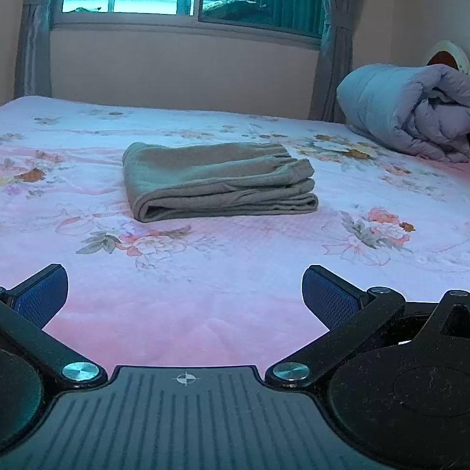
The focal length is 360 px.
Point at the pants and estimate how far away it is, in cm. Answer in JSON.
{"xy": [219, 181], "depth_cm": 51.2}
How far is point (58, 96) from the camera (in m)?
1.859
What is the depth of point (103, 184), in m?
0.579
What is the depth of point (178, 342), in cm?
26.0
